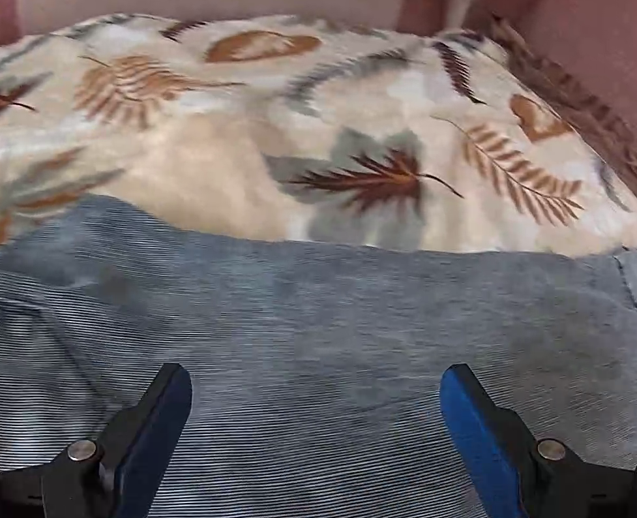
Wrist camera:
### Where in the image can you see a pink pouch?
can't see any pink pouch

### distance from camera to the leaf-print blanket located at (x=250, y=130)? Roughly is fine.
266 millimetres

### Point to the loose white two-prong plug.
not in this picture

